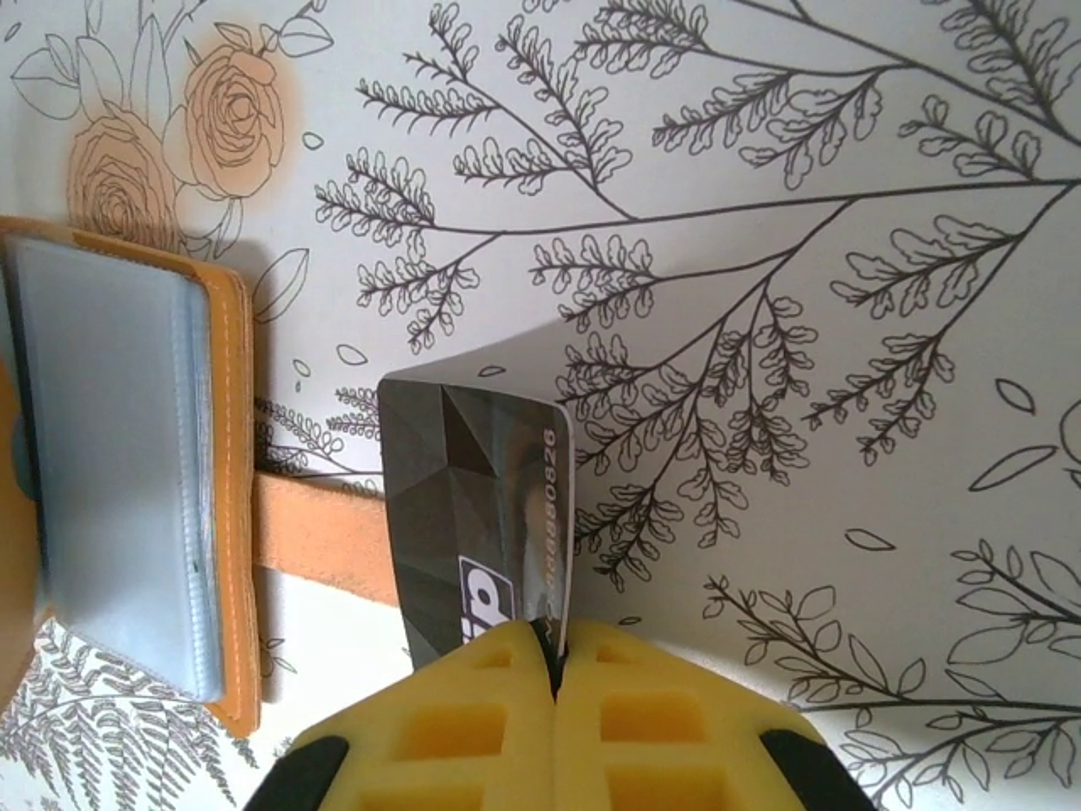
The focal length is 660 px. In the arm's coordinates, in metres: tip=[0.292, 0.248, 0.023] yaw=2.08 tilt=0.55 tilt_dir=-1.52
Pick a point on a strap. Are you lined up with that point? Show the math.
Strap: pixel (316, 533)
Spot straight below the gripper: (594, 612)
Error right in the image ≈ -0.058 m
Error up in the image ≈ 0.004 m
Image right, in the arm's axes = (cos(yaw), sin(yaw)) = (cos(2.08), sin(2.08)) = (-0.487, 0.873)
Image up, in the arm's axes = (-sin(yaw), cos(yaw)) = (-0.873, -0.487)
Move = error right × image right + error up × image up = -0.058 × (-0.487, 0.873) + 0.004 × (-0.873, -0.487) = (0.025, -0.053) m
New position = tip + move = (0.292, 0.248) + (0.025, -0.053) = (0.317, 0.195) m
Distance to move = √(0.025² + (-0.053)²) = 0.059 m
Lined up (within 0.02 m)? 0.059 ≥ 0.02, so no
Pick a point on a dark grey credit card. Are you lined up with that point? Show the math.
Dark grey credit card: pixel (478, 460)
Spot straight below the gripper: (594, 612)
Error right in the image ≈ -0.015 m
Error up in the image ≈ 0.026 m
Image right, in the arm's axes = (cos(yaw), sin(yaw)) = (cos(2.08), sin(2.08)) = (-0.487, 0.873)
Image up, in the arm's axes = (-sin(yaw), cos(yaw)) = (-0.873, -0.487)
Move = error right × image right + error up × image up = -0.015 × (-0.487, 0.873) + 0.026 × (-0.873, -0.487) = (-0.015, -0.026) m
New position = tip + move = (0.292, 0.248) + (-0.015, -0.026) = (0.277, 0.222) m
Distance to move = √((-0.015)² + (-0.026)²) = 0.030 m
Lined up (within 0.02 m)? 0.030 ≥ 0.02, so no
